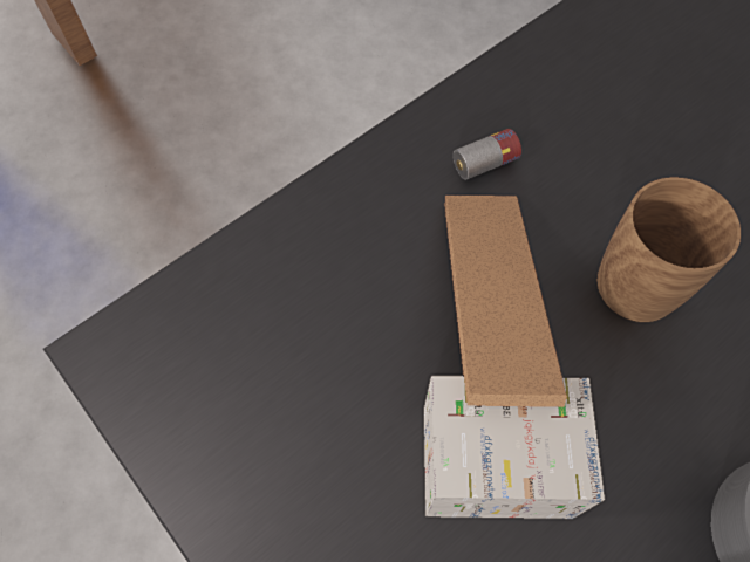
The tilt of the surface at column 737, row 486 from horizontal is 90 degrees.
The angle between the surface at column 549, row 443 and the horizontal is 0 degrees.
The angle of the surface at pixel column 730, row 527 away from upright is 0 degrees.
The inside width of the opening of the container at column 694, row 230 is 67 mm.
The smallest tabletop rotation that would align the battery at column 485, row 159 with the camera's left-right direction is 26 degrees.
